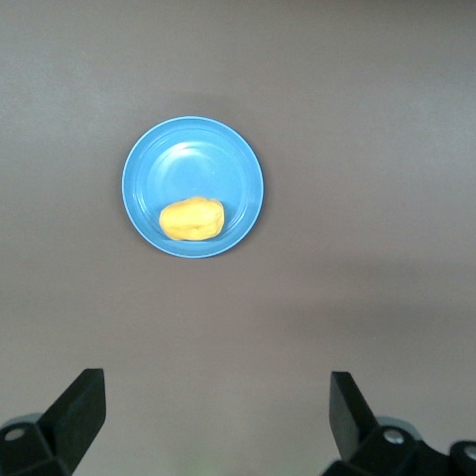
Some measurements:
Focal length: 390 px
Prompt: If I want the fingers aimed exactly at the plate at column 191, row 156, how do I shift them without going forward?
Response: Left by 0.063 m / up by 0.133 m.

Prompt: How much more must the gripper move forward for its fingers to be level with the plate at column 191, row 156?
Response: Roughly 0.404 m.

